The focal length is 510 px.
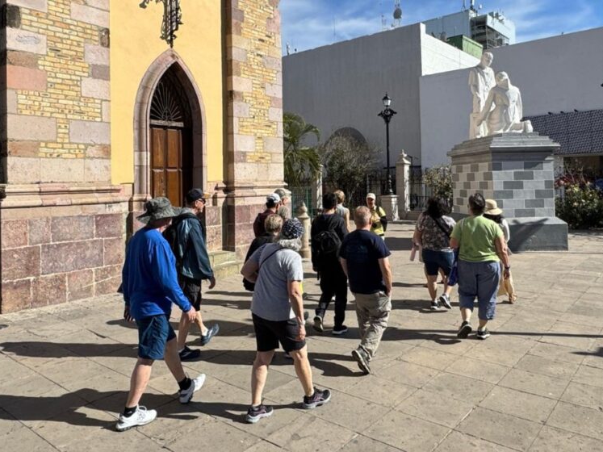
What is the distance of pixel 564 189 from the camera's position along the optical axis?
20.3m

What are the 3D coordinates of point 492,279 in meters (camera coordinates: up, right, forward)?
(-0.60, 2.11, 5.71)

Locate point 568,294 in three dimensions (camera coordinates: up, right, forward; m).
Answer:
(-1.07, 4.19, 8.10)

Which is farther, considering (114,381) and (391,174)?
(391,174)

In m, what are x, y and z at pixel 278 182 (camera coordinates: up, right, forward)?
(0.99, -0.52, 11.66)

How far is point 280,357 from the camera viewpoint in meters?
5.32

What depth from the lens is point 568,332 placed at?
6.09 m

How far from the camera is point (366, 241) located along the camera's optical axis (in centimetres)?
492

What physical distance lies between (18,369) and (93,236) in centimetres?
336

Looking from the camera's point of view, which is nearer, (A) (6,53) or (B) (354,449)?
(B) (354,449)

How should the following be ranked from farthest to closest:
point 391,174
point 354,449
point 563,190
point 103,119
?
point 391,174
point 563,190
point 103,119
point 354,449

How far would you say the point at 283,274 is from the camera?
3.85 m

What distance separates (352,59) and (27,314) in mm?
32583

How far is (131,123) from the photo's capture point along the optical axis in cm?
881

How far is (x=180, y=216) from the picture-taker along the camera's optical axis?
5231 millimetres

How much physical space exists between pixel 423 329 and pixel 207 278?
2757 millimetres

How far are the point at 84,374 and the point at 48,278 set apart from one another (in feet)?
10.4

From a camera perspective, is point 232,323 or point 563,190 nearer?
point 232,323

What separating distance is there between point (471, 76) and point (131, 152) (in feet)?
32.5

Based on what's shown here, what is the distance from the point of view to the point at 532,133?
13109mm

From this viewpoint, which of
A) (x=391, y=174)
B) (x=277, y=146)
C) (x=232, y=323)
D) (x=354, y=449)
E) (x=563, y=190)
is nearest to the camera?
(x=354, y=449)

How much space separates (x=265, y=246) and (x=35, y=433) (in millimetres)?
2177

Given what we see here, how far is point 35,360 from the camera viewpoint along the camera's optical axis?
5190 mm
